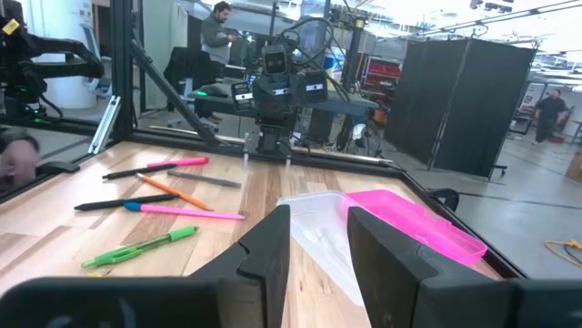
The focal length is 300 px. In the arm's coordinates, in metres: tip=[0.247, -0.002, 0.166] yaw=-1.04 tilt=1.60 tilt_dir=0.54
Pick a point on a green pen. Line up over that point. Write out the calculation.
Green pen: at (130, 251)
Where the gripper would land: below the image
Offset right in the image ~ -0.166 m
Offset up in the image ~ 0.199 m
Image right, in the arm's axes = (cos(yaw), sin(yaw)) = (cos(-1.04), sin(-1.04)) = (0.506, -0.862)
Image up, in the arm's axes = (-sin(yaw), cos(yaw)) = (0.862, 0.506)
Move = offset right * image right + offset up * image up = -0.166 * (0.506, -0.862) + 0.199 * (0.862, 0.506) = (0.088, 0.244) m
Target = tip + move = (0.247, -0.002) + (0.088, 0.244) = (0.335, 0.242) m
Length of the move = sqrt(0.088**2 + 0.244**2) = 0.259 m
Lined up already (within 0.02 m)? 0.259 >= 0.02, so no
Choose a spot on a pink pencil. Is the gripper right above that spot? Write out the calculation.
Pink pencil: at (134, 206)
Where the gripper would land: below the image
Offset right in the image ~ -0.211 m
Offset up in the image ~ 0.299 m
Image right, in the arm's axes = (cos(yaw), sin(yaw)) = (cos(-1.04), sin(-1.04)) = (0.506, -0.862)
Image up, in the arm's axes = (-sin(yaw), cos(yaw)) = (0.862, 0.506)
Move = offset right * image right + offset up * image up = -0.211 * (0.506, -0.862) + 0.299 * (0.862, 0.506) = (0.151, 0.333) m
Target = tip + move = (0.247, -0.002) + (0.151, 0.333) = (0.398, 0.331) m
Length of the move = sqrt(0.151**2 + 0.333**2) = 0.366 m
Lined up (within 0.02 m)? 0.366 >= 0.02, so no
